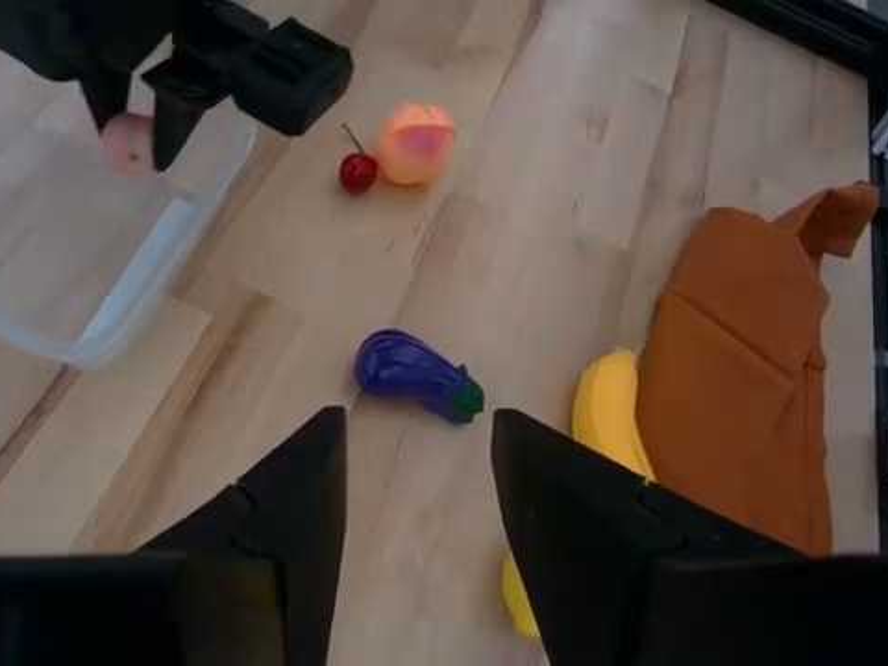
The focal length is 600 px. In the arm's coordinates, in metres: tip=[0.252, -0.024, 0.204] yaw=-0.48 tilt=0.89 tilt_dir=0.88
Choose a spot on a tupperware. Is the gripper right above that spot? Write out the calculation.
Tupperware: pixel (50, 324)
Spot straight below the gripper: (280, 587)
Error right in the picture ≈ -0.130 m
Error up in the picture ≈ 0.123 m
Picture right, in the arm's axes = (cos(yaw), sin(yaw)) = (cos(-0.48), sin(-0.48)) = (0.887, -0.462)
Picture up, in the arm's axes = (-sin(yaw), cos(yaw)) = (0.462, 0.887)
Move = error right × picture right + error up × picture up = -0.130 × (0.887, -0.462) + 0.123 × (0.462, 0.887) = (-0.058, 0.169) m
Goal = tip + move = (0.252, -0.024) + (-0.058, 0.169) = (0.194, 0.145) m
Length of the move = √((-0.058)² + 0.169²) = 0.179 m
Lined up (within 0.02 m)? 0.179 ≥ 0.02, so no
